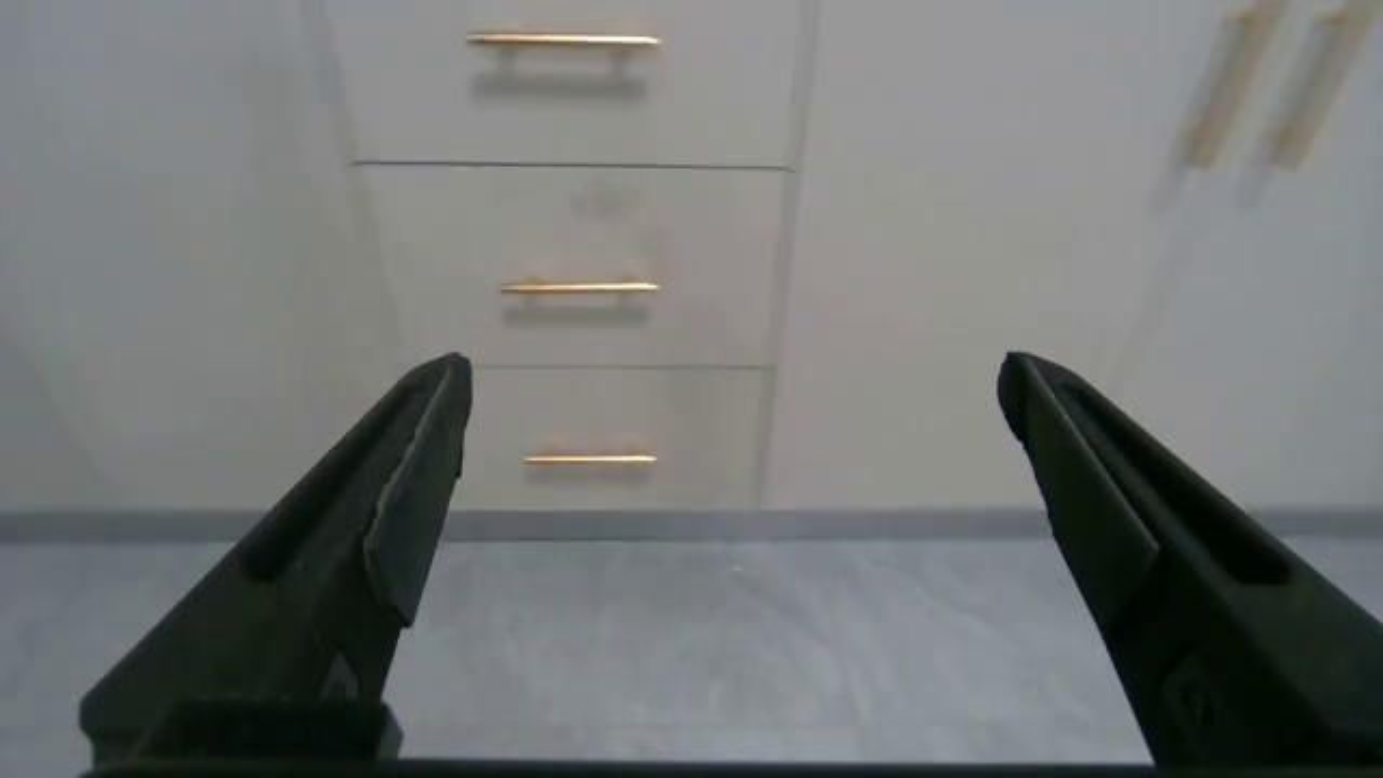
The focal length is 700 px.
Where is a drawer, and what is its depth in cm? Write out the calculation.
Location: (679, 104)
Endpoints: (344, 83), (791, 83)
Size in pixels = 791 - 344 = 447 px
Actual size: about 39.4 cm
Distance = focal length * actual size / size in pixels = 700 * 39.4 / 447 = 61.7 cm
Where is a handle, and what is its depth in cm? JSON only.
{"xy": [1245, 55], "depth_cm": 63.1}
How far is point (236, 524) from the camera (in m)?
0.964
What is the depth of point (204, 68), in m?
0.591
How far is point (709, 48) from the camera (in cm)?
60.1
